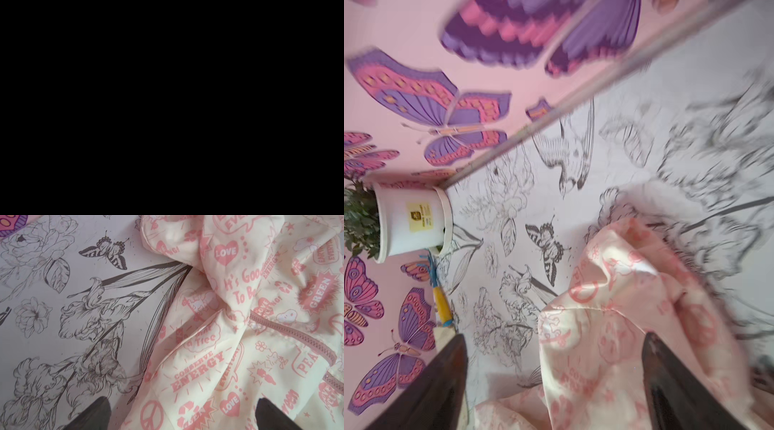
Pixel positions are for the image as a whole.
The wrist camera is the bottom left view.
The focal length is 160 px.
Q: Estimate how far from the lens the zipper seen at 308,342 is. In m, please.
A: 0.208
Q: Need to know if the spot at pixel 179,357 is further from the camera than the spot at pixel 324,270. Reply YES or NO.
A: NO
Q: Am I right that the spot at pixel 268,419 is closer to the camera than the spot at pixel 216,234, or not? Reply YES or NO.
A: YES
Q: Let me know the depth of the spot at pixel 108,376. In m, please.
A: 0.251
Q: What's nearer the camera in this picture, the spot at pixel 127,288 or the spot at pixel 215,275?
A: spot at pixel 215,275
